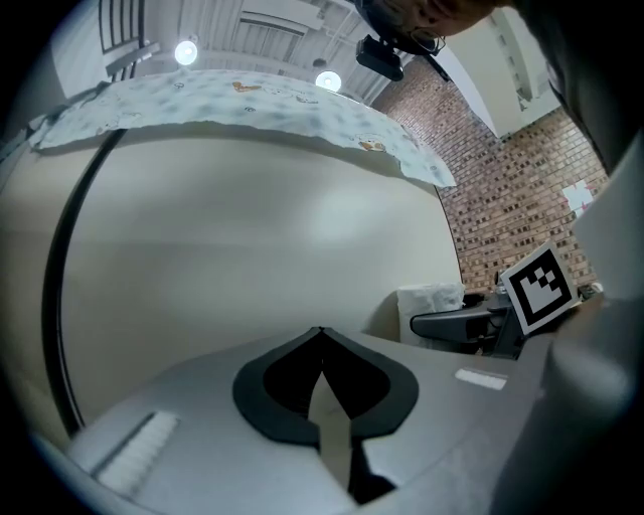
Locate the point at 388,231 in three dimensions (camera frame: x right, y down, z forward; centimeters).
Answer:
(12.3, -4.5, 26.9)

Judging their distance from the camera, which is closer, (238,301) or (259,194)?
(238,301)

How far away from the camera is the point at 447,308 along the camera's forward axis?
0.497 feet

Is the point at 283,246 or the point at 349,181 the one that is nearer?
the point at 283,246

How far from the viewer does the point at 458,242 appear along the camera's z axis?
169.2 cm

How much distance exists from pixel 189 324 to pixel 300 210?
0.199m

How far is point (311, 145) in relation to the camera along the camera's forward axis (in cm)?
26.0

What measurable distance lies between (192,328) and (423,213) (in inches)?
19.34

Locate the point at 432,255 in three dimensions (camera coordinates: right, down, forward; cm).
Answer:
(25.3, 0.1, 30.8)

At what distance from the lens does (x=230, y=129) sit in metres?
0.204

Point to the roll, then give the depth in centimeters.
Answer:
(434, 301), 15.9 centimeters

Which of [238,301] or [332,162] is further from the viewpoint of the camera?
[332,162]

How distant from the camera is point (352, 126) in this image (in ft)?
1.042

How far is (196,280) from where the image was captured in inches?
5.53

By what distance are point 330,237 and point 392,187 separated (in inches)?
8.98

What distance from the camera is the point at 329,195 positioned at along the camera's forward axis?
240 mm

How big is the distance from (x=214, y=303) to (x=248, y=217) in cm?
11.1

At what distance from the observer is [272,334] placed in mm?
155
